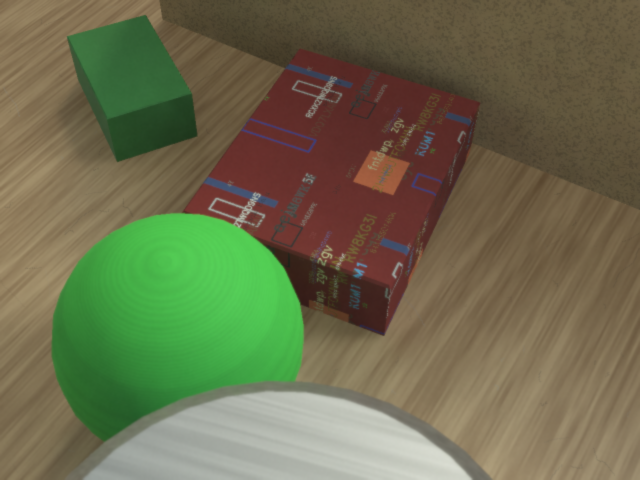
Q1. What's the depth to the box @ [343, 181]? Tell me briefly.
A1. Approximately 266 mm.

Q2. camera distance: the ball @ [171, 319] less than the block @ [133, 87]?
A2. yep

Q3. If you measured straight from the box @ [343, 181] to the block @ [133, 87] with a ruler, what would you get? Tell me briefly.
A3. Somewhere around 86 mm.

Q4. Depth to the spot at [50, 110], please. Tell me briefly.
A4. Estimated at 322 mm.

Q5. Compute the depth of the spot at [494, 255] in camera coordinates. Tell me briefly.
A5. Approximately 282 mm.

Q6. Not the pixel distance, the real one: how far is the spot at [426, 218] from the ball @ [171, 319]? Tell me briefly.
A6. It comes to 99 mm.

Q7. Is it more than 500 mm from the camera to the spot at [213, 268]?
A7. nope

